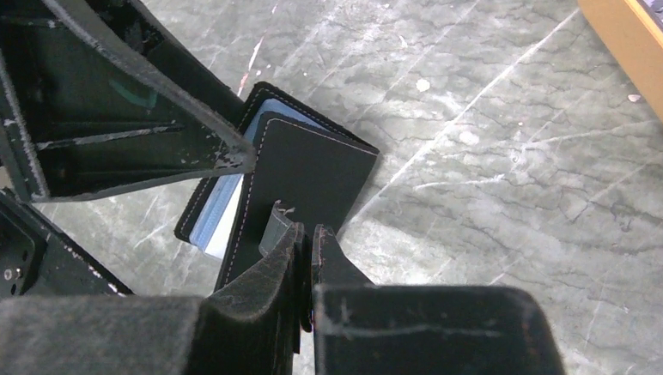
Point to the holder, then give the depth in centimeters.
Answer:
(308,169), 19.1 centimeters

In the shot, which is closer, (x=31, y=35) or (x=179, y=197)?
(x=31, y=35)

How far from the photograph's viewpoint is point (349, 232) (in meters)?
0.22

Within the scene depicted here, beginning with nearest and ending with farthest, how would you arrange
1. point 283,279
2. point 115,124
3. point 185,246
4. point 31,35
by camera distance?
point 283,279, point 31,35, point 115,124, point 185,246

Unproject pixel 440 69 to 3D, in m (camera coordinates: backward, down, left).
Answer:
(-0.208, -0.065, -0.060)

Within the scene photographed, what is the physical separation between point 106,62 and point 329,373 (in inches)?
5.29

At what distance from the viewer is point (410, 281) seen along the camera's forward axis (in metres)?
0.21

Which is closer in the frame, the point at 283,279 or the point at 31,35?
the point at 283,279

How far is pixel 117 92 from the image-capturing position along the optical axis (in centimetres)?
13.1

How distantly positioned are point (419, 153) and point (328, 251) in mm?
117

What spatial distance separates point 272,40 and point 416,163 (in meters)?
0.13

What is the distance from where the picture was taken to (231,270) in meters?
0.18

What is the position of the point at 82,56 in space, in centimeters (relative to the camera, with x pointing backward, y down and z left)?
(-12.2, -4.4, 8.3)

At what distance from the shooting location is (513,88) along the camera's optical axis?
0.633ft

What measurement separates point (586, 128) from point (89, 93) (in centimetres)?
21.4

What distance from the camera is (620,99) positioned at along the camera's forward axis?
0.575ft

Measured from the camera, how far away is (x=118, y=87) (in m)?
0.13

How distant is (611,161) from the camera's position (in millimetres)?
176
